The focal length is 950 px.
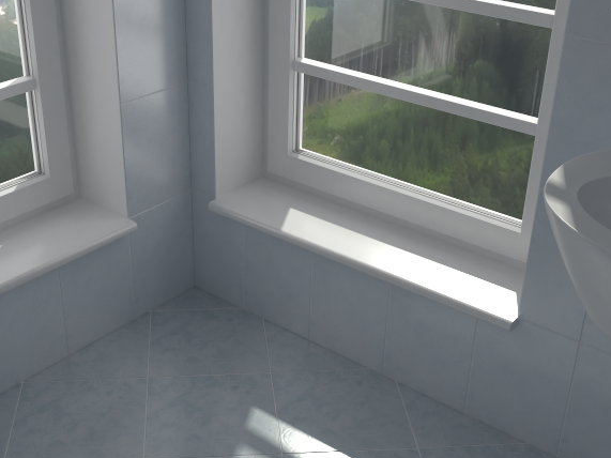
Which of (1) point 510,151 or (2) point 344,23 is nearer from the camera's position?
(1) point 510,151

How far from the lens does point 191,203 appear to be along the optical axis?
2826 millimetres

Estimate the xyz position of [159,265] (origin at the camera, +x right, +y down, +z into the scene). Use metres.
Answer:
(-0.43, 0.11, 2.80)

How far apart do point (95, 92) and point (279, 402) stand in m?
0.96

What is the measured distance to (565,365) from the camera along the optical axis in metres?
2.20

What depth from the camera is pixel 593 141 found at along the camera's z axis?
6.45 feet

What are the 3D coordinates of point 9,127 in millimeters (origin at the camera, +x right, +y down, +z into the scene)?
(-778, -266, 2465)

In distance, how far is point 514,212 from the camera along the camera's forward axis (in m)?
2.39

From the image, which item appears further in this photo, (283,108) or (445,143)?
(283,108)

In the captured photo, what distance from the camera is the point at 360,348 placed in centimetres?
259

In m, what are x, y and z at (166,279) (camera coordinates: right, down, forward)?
(-0.42, 0.15, 2.84)

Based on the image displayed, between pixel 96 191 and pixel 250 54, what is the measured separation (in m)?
0.58

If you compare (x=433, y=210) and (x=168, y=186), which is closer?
(x=433, y=210)

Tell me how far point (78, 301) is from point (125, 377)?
0.25m

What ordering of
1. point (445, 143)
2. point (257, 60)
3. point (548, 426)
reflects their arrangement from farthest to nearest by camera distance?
1. point (257, 60)
2. point (445, 143)
3. point (548, 426)

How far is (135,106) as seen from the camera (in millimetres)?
2523

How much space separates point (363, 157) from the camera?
2629 millimetres

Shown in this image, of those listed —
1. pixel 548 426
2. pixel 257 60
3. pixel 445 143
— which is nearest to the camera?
pixel 548 426

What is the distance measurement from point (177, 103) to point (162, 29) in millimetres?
221

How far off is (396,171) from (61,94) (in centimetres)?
93

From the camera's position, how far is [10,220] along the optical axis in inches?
101

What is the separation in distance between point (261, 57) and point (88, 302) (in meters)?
0.85

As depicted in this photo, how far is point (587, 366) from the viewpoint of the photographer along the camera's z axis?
216 cm
